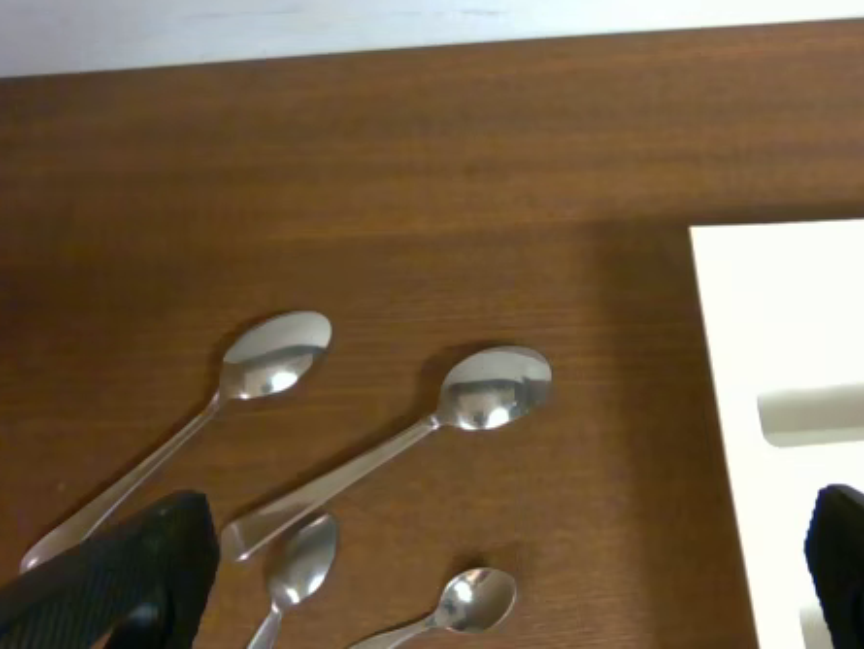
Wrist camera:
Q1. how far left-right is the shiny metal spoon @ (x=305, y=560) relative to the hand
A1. Approximately 4.0 inches to the left.

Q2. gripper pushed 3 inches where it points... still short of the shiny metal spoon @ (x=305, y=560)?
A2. Yep.

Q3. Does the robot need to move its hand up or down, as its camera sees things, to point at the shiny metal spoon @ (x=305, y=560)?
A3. Head down to aim at the shiny metal spoon @ (x=305, y=560).

